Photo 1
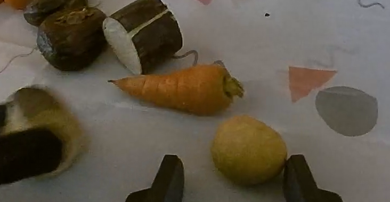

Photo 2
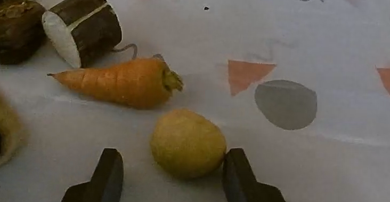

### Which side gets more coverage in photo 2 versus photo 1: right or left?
Right.

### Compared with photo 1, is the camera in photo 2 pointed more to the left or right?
Right.

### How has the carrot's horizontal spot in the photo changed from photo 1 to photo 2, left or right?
Left.

